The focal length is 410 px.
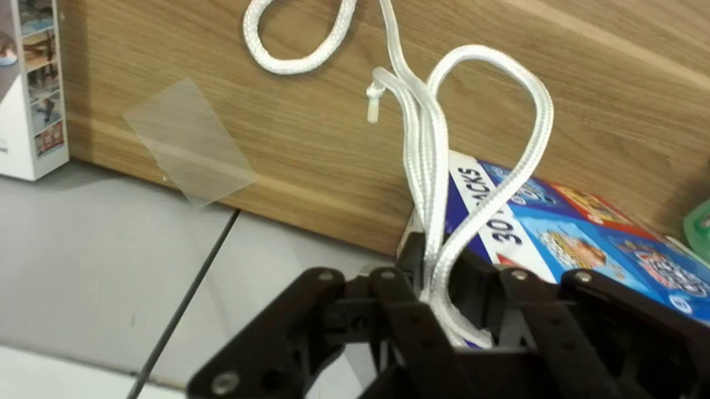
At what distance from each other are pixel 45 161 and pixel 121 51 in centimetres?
14.4

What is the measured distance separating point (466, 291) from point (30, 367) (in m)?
0.311

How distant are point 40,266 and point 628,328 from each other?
42.8 centimetres

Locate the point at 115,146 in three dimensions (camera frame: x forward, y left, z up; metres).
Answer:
(0.469, 0.278, 0.064)

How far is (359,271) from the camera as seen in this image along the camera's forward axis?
518mm

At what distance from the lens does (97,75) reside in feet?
1.423

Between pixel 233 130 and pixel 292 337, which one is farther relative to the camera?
pixel 233 130

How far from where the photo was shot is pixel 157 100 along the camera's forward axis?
44.4cm

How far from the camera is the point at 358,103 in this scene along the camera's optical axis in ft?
1.443

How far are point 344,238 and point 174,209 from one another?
0.207 metres

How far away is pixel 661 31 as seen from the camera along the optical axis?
0.401 metres

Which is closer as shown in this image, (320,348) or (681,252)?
(320,348)

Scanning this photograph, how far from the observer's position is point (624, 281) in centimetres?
28.9

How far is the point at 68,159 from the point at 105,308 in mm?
229

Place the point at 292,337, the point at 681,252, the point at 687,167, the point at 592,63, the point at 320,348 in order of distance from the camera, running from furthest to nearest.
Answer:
the point at 687,167 → the point at 592,63 → the point at 681,252 → the point at 320,348 → the point at 292,337

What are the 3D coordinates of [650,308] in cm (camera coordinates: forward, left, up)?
(10.9, -7.9, -2.9)

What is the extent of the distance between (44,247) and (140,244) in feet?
0.257

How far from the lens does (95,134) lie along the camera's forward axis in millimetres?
464

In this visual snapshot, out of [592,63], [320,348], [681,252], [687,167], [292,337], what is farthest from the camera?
[687,167]

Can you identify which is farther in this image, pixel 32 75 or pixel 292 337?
pixel 32 75

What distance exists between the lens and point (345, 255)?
0.534 m

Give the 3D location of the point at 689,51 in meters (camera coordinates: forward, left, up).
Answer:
(0.409, -0.335, 0.151)

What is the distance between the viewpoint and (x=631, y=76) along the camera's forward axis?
16.62 inches
